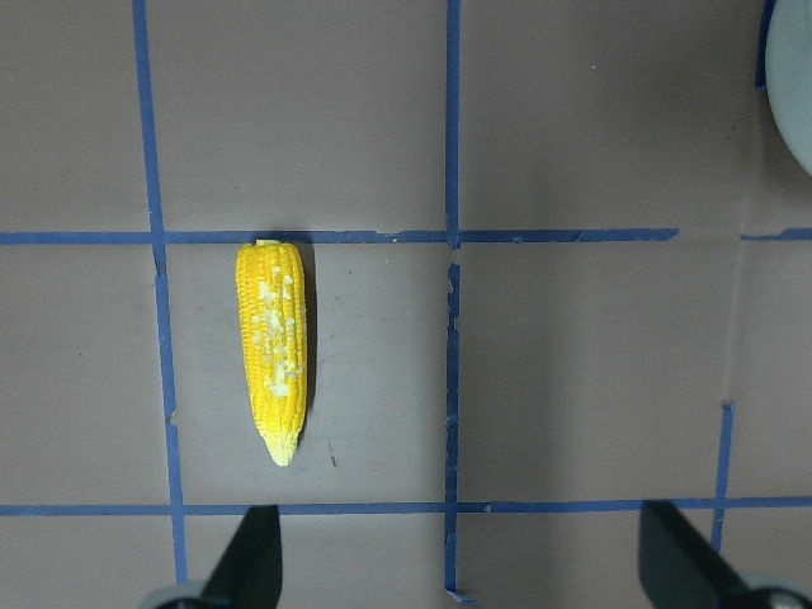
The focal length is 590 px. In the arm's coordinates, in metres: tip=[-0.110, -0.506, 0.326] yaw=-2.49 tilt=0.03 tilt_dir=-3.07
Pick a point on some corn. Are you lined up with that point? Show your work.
Corn: at (269, 275)
Where the gripper would land: (417, 324)
Offset right in the image: about -0.110 m
Offset up in the image: about 0.047 m
Image right, in the arm's axes = (cos(yaw), sin(yaw)) = (cos(-2.49), sin(-2.49)) = (-0.795, -0.606)
Image up, in the arm's axes = (-sin(yaw), cos(yaw)) = (0.606, -0.795)
Move = offset right * image right + offset up * image up = -0.110 * (-0.795, -0.606) + 0.047 * (0.606, -0.795) = (0.116, 0.029) m
Target = tip + move = (-0.110, -0.506) + (0.116, 0.029) = (0.006, -0.477) m
Length of the move = sqrt(0.116^2 + 0.029^2) = 0.120 m
Lined up (within 0.02 m)? 0.120 >= 0.02, so no
